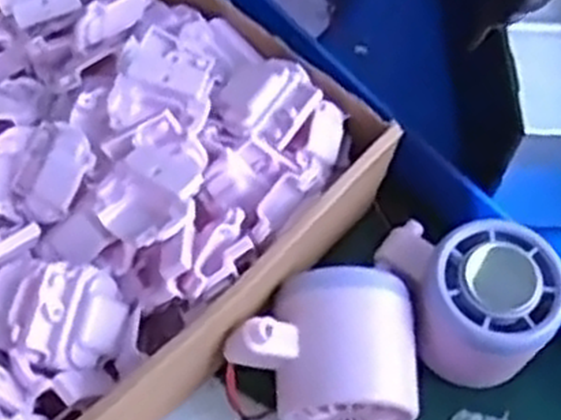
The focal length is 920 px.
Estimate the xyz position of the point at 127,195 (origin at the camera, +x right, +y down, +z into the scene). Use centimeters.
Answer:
(-5.7, -0.5, 34.6)

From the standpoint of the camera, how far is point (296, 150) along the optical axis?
14.84 inches

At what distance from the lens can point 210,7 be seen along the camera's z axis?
0.413 meters

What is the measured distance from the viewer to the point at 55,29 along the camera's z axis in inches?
16.93

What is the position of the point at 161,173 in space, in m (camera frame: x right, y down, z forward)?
(-0.044, -0.013, 0.340)

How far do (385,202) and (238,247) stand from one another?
107mm

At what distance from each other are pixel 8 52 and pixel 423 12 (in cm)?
22.5

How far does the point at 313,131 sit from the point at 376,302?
0.241 ft

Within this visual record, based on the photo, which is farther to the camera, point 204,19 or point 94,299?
point 204,19

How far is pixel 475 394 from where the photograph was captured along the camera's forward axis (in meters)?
0.394

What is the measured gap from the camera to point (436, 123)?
49.6 centimetres

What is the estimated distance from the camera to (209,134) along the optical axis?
1.222 ft

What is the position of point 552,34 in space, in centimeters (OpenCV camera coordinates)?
(11.3, -7.3, 38.3)

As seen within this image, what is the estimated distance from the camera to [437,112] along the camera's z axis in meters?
0.498

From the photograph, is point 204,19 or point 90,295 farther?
point 204,19

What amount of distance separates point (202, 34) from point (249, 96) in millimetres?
46

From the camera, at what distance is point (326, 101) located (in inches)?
15.28

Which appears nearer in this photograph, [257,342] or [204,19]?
[257,342]

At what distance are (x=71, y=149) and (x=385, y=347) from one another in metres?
0.143

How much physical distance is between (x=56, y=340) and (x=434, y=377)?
0.161 meters

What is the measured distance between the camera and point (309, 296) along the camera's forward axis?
36.3cm
